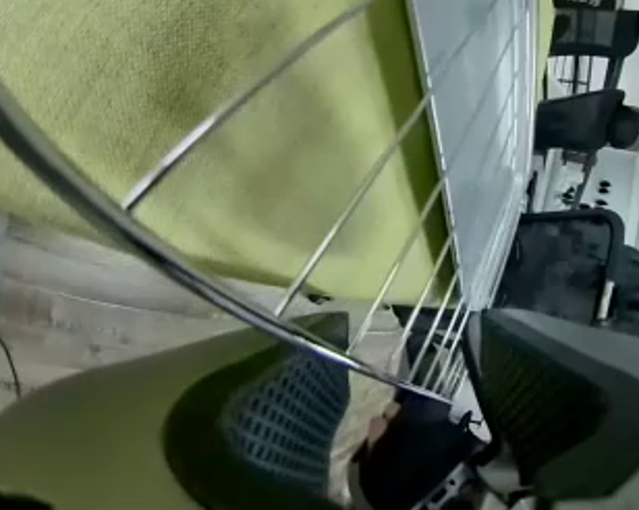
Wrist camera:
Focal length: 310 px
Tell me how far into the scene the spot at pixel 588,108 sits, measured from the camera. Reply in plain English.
It's about 892 mm away.
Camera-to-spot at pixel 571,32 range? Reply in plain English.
It's 644 mm away.
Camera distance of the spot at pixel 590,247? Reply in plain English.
Roughly 654 mm from the viewpoint.
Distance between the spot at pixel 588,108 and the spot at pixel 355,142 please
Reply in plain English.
Around 1453 mm.
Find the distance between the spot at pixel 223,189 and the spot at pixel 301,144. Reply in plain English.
Somewhere around 24 mm.
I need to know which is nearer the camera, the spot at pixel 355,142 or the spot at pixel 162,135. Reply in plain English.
The closer one is the spot at pixel 162,135.
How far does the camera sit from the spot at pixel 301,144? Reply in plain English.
Its depth is about 80 mm.
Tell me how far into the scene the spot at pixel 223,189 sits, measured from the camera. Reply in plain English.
I'd estimate 70 mm.
